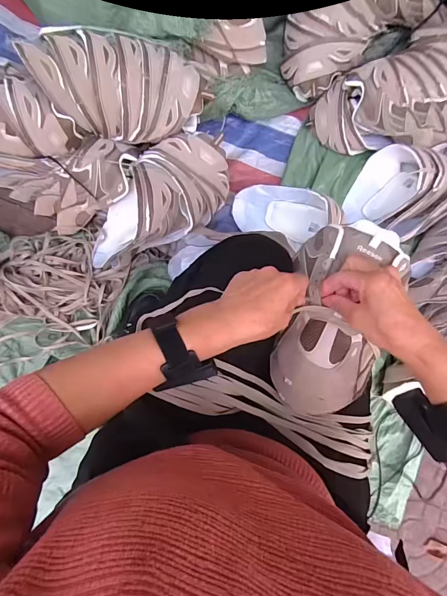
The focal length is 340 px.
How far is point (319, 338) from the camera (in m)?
0.399
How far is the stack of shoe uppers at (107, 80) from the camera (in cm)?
61.3
